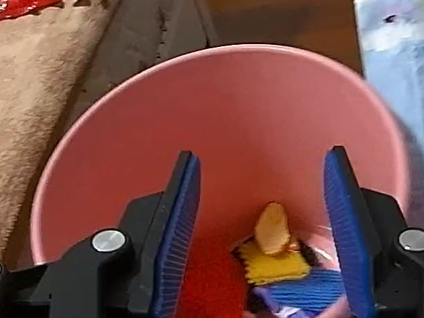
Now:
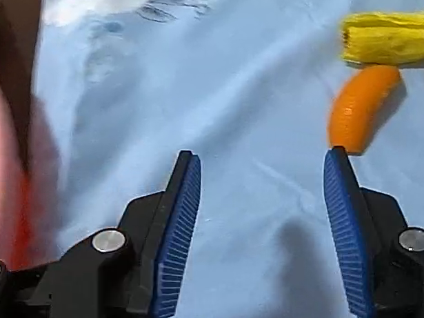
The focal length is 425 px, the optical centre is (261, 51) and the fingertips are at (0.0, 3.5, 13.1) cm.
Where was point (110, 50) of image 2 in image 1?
out of view
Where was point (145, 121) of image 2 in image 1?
out of view
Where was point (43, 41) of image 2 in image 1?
[369, 63]
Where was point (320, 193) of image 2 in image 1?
out of view
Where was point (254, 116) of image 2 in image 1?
out of view
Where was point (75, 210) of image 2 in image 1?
out of view
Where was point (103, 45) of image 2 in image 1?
out of view
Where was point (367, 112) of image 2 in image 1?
out of view
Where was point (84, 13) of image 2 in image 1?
[401, 40]
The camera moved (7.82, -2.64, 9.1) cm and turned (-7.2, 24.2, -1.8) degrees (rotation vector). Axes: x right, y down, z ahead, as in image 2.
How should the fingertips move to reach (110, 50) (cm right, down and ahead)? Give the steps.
In image 1: out of view, so can't triangulate
Depth ≈ 23.1 cm
Right of the camera ≈ -8.6 cm
Down from the camera ≈ -0.1 cm
From the fingertips = (right, down, depth) − fingertips = (-8.6, -0.1, 23.1) − (0.0, 3.5, 13.1) = (-8.6, -3.6, 10.0) cm
Between the fingers? no
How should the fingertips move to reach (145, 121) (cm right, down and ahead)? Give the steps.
In image 1: out of view, so can't triangulate
Depth ≈ 20.6 cm
Right of the camera ≈ -5.9 cm
Down from the camera ≈ 3.5 cm
From the fingertips = (right, down, depth) − fingertips = (-5.9, 3.5, 20.6) − (0.0, 3.5, 13.1) = (-5.9, 0.0, 7.5) cm
Between the fingers? no
